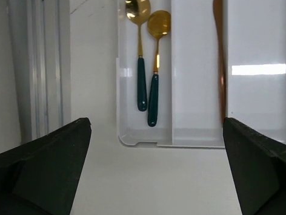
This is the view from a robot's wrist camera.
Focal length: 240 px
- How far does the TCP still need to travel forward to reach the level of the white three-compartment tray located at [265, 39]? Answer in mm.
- The white three-compartment tray located at [265, 39]: 210 millimetres.
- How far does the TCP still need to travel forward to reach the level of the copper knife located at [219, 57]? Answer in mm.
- The copper knife located at [219, 57]: 194 millimetres.
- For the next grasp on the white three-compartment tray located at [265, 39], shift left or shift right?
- The answer is right.
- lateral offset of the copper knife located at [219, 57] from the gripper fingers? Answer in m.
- From here, 0.09 metres to the right.
